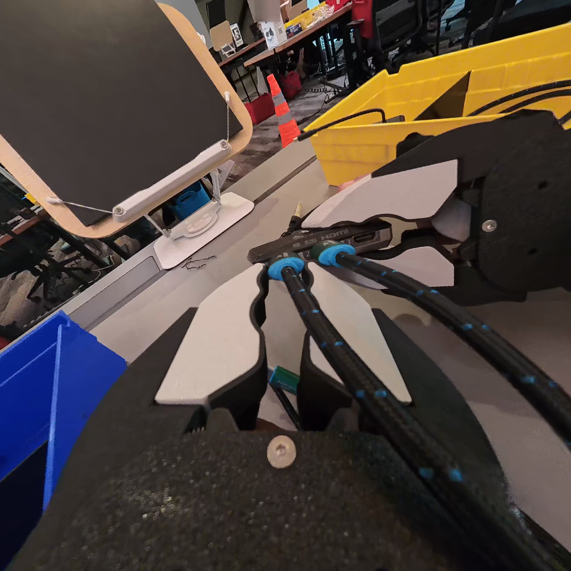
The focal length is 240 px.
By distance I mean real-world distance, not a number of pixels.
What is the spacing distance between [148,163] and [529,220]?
43.4cm

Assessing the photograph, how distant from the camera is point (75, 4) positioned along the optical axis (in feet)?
1.138

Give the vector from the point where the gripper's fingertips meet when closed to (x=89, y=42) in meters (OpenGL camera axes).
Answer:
(-0.282, 0.342, -0.203)

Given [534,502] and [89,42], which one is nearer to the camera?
[534,502]

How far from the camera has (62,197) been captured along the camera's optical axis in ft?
1.098

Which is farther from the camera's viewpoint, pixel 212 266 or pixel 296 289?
pixel 212 266

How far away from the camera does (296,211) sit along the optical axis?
16.43 inches

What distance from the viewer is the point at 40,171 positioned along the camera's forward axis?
12.88 inches

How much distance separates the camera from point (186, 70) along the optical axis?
373 mm

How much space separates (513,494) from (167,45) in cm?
62.2

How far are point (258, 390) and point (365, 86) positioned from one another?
1.736 ft

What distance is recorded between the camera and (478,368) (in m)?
0.181

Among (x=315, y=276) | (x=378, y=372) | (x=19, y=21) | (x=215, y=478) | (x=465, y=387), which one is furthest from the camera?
(x=19, y=21)

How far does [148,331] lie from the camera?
1.189 feet

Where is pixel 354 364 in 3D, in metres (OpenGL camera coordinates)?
(0.019, -0.022, -0.066)

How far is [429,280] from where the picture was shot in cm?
14.4

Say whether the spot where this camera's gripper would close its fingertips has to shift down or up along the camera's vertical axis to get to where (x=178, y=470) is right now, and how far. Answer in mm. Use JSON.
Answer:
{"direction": "down", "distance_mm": 45}

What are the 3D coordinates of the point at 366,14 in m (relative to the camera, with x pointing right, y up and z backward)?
(0.710, 2.375, -2.099)

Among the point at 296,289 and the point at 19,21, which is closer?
the point at 296,289

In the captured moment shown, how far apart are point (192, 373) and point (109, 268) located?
2.781 metres

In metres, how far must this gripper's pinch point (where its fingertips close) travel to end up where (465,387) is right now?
0.162

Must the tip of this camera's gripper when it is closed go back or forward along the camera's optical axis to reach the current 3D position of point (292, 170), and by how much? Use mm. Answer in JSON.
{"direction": "forward", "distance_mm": 407}

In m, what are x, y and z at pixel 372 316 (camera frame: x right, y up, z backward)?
(0.033, -0.012, -0.090)

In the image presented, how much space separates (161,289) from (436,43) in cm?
356.0

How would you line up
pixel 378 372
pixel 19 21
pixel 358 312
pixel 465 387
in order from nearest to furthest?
pixel 378 372, pixel 358 312, pixel 465 387, pixel 19 21

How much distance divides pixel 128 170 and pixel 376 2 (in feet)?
9.380

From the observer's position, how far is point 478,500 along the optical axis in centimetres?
4.4
